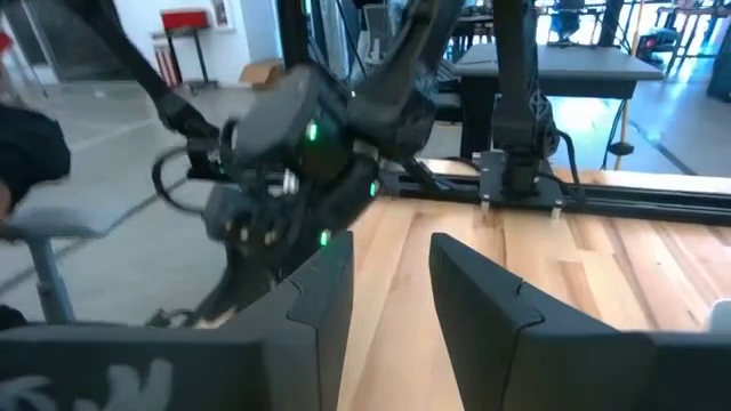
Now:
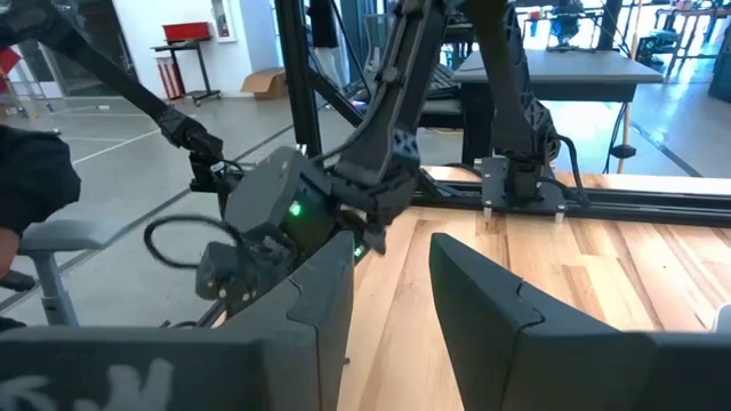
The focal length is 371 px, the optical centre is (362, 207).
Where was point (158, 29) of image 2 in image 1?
[155, 14]
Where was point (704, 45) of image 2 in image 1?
[703, 44]
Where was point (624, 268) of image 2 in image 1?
[619, 265]
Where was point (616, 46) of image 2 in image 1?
[617, 42]
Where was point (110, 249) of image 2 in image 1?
[106, 238]
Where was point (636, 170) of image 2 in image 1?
[633, 167]
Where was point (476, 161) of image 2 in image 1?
[475, 155]
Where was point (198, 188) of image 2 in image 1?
[195, 176]
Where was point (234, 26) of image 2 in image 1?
[233, 14]
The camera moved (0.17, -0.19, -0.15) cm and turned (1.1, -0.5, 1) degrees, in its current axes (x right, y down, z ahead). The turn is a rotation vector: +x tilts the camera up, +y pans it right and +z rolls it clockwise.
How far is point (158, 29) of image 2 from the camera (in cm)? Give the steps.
Same point in image 1: (155, 14)
Lens distortion: small
Without the rotation = (155, 14) rotated by (-1.1, 0.5, -1) degrees = (158, 27)
Parallax in y = 27 - 29 = -2 px, too small to triangulate
Depth ≈ 475.5 cm
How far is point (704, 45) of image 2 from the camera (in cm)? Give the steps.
Same point in image 1: (703, 44)
Lens distortion: small
Without the rotation = (703, 44) rotated by (-1.1, 0.5, -1) degrees = (703, 45)
Parallax in x = 703 - 704 = -1 px, too small to triangulate
Depth ≈ 431.8 cm
